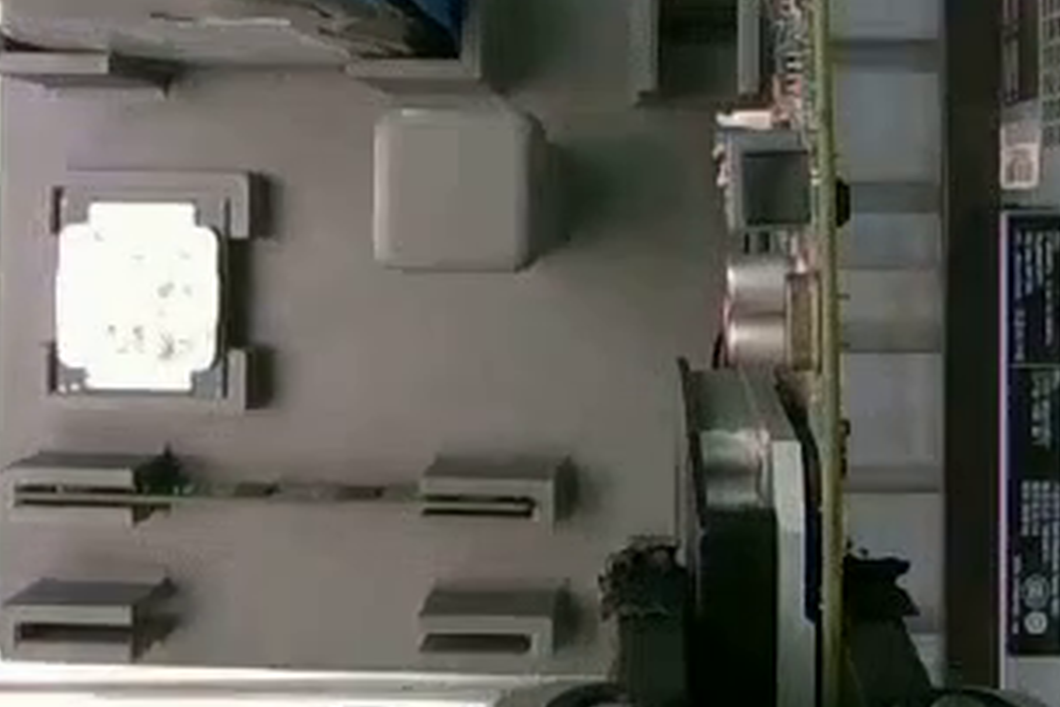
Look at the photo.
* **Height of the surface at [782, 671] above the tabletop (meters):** 0.246
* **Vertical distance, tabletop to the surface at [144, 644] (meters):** 0.017
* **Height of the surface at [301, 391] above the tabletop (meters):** 0.000
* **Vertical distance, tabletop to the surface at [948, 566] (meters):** 0.000
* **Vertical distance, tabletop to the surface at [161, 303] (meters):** 0.019
